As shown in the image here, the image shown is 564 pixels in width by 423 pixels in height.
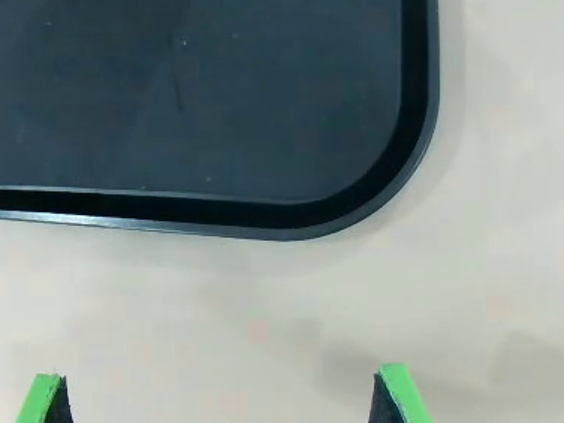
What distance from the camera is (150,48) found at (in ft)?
0.747

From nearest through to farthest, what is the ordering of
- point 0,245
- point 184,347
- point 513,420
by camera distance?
1. point 513,420
2. point 184,347
3. point 0,245

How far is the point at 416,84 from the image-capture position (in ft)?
0.655

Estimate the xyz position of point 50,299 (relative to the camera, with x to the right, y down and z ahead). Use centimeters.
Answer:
(-10.8, 4.1, 23.5)

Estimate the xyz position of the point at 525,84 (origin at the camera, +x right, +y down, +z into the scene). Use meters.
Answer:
(0.098, -0.051, 0.198)

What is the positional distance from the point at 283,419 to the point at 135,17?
0.187 meters

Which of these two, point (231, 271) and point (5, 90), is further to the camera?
point (5, 90)

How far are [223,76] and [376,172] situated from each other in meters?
0.074

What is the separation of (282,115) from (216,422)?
130 mm

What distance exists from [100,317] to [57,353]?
0.031 meters

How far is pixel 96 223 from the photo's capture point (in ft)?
0.713

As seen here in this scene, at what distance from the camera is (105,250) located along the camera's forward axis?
0.754 feet

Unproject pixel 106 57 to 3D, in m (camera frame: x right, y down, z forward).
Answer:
(-0.078, -0.071, 0.232)

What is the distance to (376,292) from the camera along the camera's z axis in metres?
0.206

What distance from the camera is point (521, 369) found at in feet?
0.633

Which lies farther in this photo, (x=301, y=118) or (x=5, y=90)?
(x=5, y=90)

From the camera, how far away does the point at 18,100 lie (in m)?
0.241

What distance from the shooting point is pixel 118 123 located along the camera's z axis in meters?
0.229

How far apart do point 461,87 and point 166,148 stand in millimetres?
123

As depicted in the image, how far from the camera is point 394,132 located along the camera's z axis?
0.674ft

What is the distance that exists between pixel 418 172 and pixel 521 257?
0.171 feet

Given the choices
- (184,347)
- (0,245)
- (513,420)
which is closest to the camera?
(513,420)
